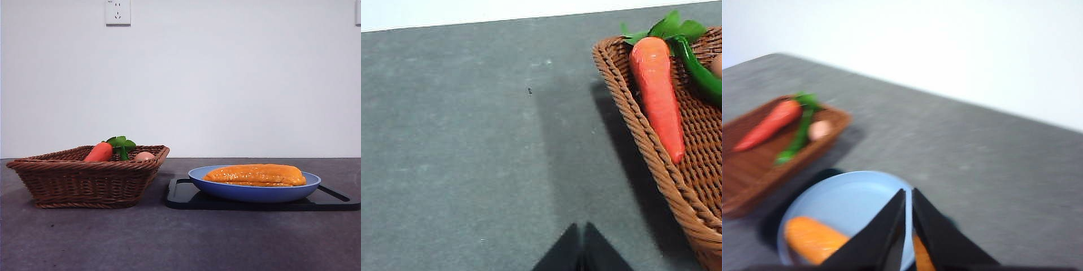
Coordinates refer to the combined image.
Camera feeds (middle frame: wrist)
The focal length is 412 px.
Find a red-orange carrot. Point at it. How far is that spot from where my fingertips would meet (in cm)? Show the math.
Where the fingertips would meet: at (586, 234), depth ≈ 12.3 cm
Red-orange carrot: at (659, 93), depth ≈ 36.2 cm
Ahead = object depth - fingertip depth = 36.2 - 12.3 = 23.9 cm
Right of the fingertips ≈ 6.7 cm
Down from the fingertips ≈ -6.6 cm
Distance = sqrt(ahead^2 + right^2 + down^2) = sqrt(23.9^2 + 6.7^2 + (-6.6)^2) = 25.7 cm
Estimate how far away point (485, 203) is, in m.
0.323
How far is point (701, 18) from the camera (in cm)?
67.8
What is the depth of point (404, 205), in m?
0.324
